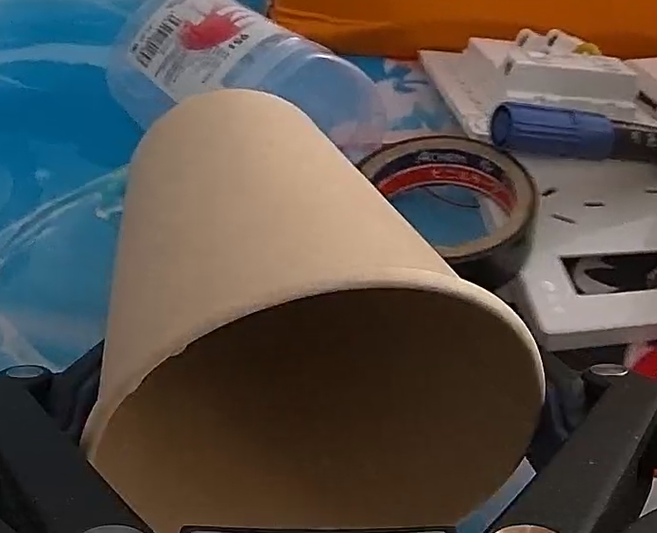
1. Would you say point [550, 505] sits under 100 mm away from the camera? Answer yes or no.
Yes.
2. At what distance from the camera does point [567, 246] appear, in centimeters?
20.2 cm.
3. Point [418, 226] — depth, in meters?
0.214 m.
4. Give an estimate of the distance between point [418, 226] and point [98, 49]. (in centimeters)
16.2 cm.
